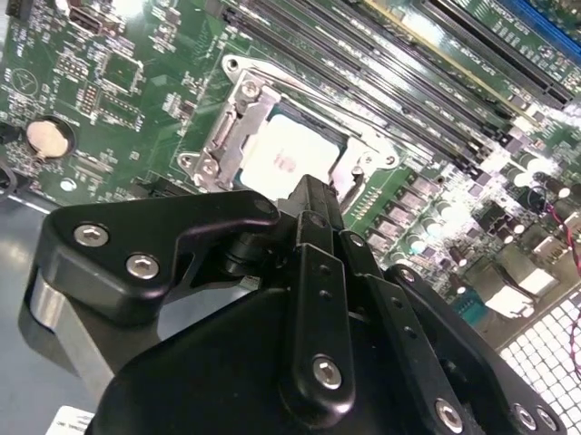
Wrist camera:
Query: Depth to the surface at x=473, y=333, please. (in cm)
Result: I'd estimate 10.3 centimeters.
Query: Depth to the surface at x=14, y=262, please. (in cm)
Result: I'd estimate 17.0 centimeters.
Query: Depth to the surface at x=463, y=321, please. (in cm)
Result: I'd estimate 10.6 centimeters.
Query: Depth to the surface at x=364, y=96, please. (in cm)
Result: I'd estimate 17.9 centimeters.
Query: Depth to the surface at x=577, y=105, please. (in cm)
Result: I'd estimate 18.2 centimeters.
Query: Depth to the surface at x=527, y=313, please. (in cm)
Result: I'd estimate 21.0 centimeters.
